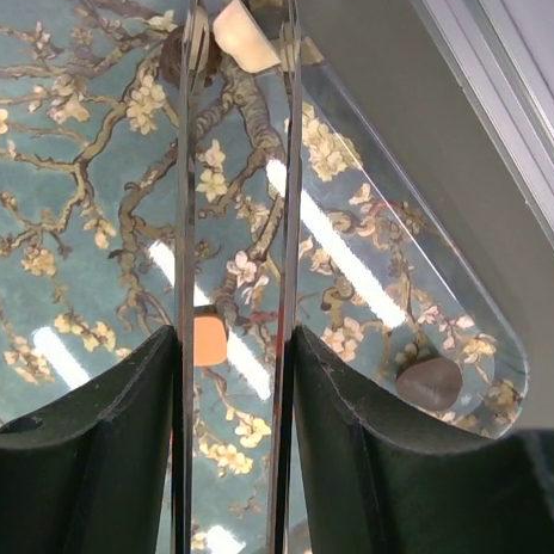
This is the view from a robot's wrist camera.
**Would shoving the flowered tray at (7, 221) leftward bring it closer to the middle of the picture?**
no

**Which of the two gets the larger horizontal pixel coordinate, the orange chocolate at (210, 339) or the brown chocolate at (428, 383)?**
the brown chocolate

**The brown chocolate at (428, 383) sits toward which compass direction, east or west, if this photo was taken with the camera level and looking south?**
west

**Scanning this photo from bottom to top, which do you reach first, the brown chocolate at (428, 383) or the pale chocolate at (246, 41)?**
the brown chocolate

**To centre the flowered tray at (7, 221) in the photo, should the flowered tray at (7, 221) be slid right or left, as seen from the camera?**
right

